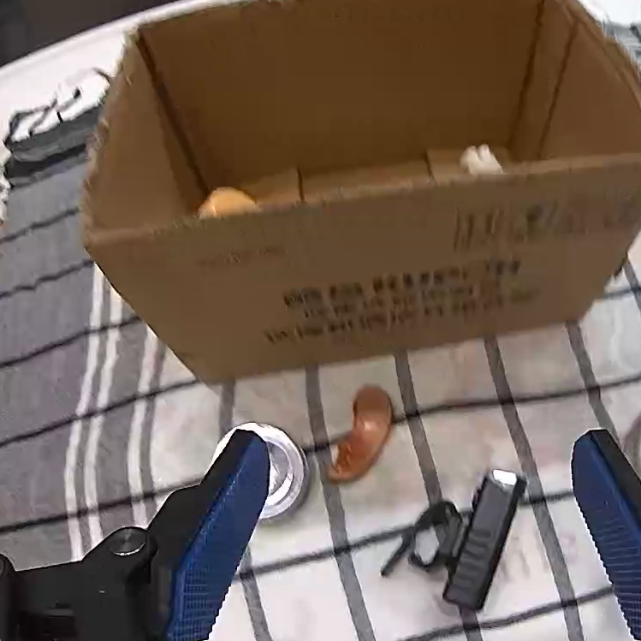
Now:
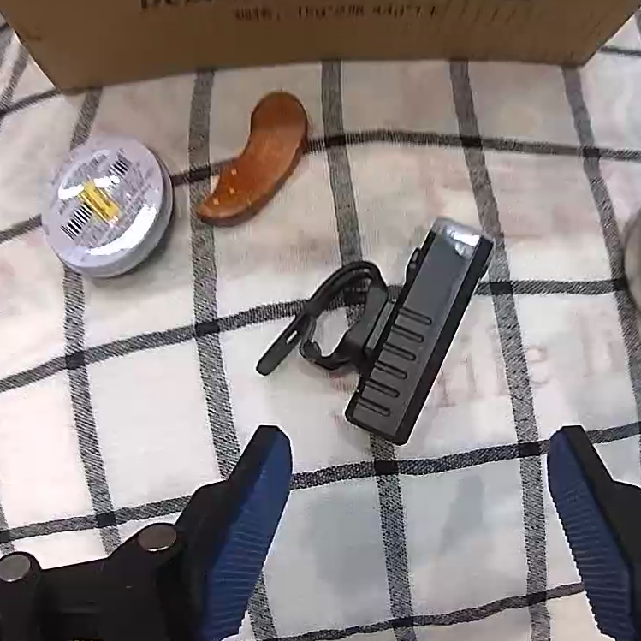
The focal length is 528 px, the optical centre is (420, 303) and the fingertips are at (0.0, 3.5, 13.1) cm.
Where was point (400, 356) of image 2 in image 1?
[474, 557]
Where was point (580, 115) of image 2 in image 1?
[583, 360]
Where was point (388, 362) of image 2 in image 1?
[467, 561]
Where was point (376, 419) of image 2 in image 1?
[462, 596]
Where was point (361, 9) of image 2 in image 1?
[417, 326]
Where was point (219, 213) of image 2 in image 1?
[342, 475]
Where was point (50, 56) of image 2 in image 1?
[199, 365]
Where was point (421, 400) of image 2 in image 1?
[490, 580]
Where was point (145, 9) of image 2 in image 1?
[272, 343]
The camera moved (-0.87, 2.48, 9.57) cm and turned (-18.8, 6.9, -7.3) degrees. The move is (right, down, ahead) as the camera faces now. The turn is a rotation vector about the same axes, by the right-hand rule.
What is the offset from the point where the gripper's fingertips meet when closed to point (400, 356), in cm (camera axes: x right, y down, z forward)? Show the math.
Match in image 1: (474, 557)
Lens distortion: too large to triangulate
Estimated depth ~ 15.4 cm
Right of the camera = (x - centre x) * depth / focal length = (400 - 420) * 15.4 / 528 = -0.6 cm
Down from the camera = (y - centre y) * depth / focal length = (356 - 303) * 15.4 / 528 = 1.5 cm
From the fingertips = (right, down, depth) - fingertips = (-0.6, 1.5, 15.4) - (0.0, 3.5, 13.1) = (-0.6, -2.0, 2.3) cm
Would the fingertips close on that exact spot? no
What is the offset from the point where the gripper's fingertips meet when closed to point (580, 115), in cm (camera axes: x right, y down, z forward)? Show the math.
Match in image 1: (583, 360)
Lens distortion: too large to triangulate
Estimated depth ~ 21.1 cm
Right of the camera ~ 7.0 cm
Down from the camera ~ -8.1 cm
From the fingertips = (right, down, depth) - fingertips = (7.0, -8.1, 21.1) - (0.0, 3.5, 13.1) = (7.0, -11.6, 8.0) cm
Would the fingertips close on that exact spot? no
